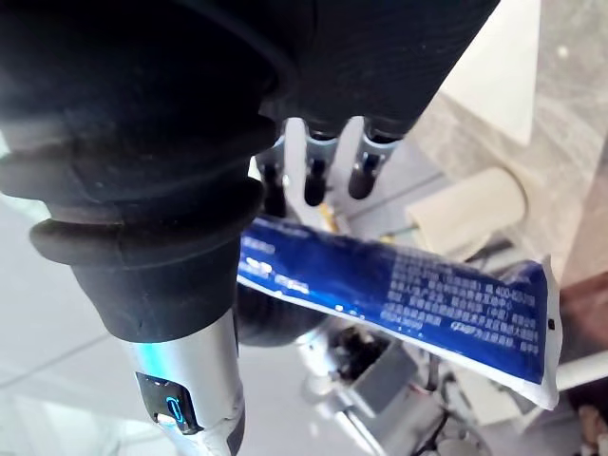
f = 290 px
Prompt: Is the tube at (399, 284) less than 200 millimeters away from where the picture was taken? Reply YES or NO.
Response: YES

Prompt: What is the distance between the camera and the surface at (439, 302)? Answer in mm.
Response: 97

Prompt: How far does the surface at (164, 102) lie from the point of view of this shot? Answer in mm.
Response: 44

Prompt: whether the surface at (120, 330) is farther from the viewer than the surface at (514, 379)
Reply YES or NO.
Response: NO

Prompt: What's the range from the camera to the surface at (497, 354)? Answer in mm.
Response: 90

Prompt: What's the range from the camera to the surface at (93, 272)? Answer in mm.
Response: 57

